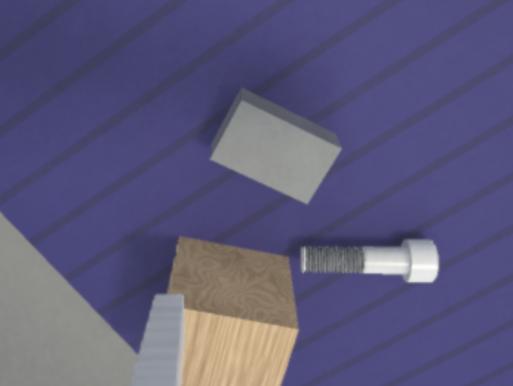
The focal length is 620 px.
Input: From the fingertips, how far forward (along the gripper axis) is the bolt near (377,259)? Measure in cm. Roughly is fine.
Output: ~9 centimetres.
Input: what is distance of the cube near (233,328) to the camera
Measure in cm. Roughly is fine.
Output: ~20 centimetres.
Input: Which way is the cube near (233,328) from the fingertips, left or right, and how far? Measure in cm. Roughly is fine.
Output: Left by 2 centimetres.
Input: Is it a move to the right to line the TCP up with the bolt near (377,259)? (Y/N)
Output: Y.
